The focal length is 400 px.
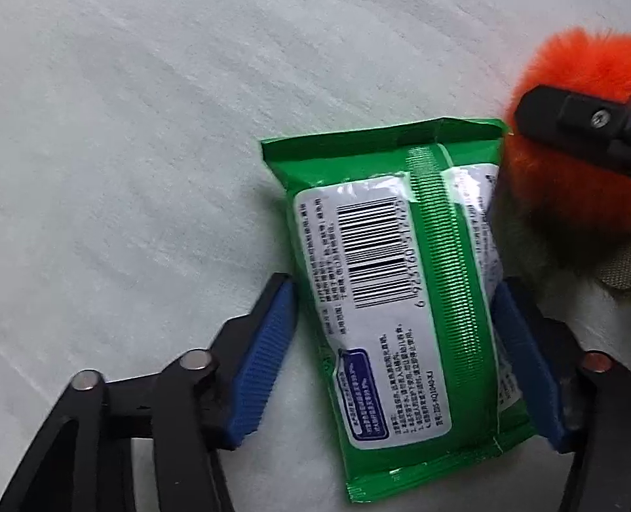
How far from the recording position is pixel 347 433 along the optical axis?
0.10 meters

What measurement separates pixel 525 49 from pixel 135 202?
132 mm

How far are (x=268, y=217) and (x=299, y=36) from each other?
0.171 feet

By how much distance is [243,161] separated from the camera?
10.0 cm

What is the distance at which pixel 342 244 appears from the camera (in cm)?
9.4

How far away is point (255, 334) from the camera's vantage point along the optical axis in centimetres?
8.8

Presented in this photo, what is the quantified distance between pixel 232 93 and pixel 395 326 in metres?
0.07

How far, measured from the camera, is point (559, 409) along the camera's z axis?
0.192ft

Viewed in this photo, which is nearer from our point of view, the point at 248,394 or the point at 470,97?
the point at 248,394

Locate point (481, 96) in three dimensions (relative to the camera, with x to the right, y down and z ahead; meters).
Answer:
(0.050, -0.048, 0.107)

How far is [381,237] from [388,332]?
23 mm

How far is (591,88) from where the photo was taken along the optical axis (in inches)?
3.02

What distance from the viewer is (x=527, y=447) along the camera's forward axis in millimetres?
106

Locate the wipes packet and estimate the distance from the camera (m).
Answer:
(403, 297), 0.094 m

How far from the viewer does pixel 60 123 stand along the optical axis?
0.308 ft

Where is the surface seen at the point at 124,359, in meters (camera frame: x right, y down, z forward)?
(-0.051, 0.028, 0.095)

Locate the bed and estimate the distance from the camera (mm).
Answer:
[135, 9], 96 mm

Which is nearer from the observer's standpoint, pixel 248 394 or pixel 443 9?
pixel 248 394
